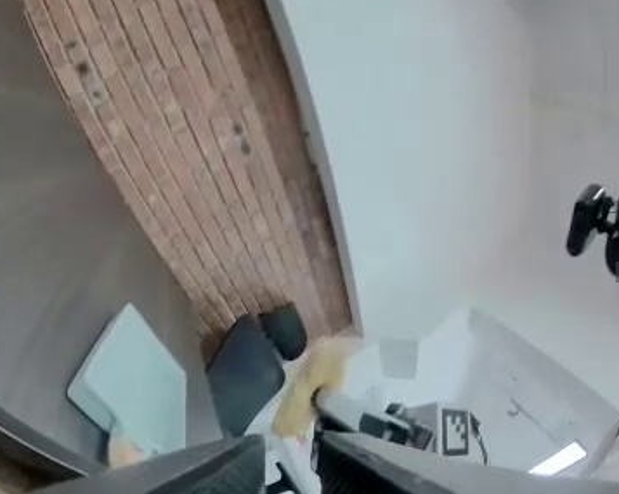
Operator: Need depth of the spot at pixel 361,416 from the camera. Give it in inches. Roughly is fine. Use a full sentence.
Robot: Seen from the camera, the spot at pixel 361,416 lies at a depth of 8 inches.
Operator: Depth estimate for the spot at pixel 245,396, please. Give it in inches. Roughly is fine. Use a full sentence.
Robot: In camera coordinates, the spot at pixel 245,396 has a depth of 38 inches.
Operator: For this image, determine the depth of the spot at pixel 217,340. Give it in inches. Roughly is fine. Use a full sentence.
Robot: The picture puts the spot at pixel 217,340 at a depth of 42 inches.
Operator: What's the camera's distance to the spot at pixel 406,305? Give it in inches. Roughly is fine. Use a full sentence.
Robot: Judging by eye, the spot at pixel 406,305 is 58 inches from the camera.
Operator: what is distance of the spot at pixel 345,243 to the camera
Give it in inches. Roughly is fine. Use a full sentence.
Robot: The picture puts the spot at pixel 345,243 at a depth of 43 inches.
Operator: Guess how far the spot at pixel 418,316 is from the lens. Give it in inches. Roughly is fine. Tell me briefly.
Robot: The spot at pixel 418,316 sits 56 inches from the camera.
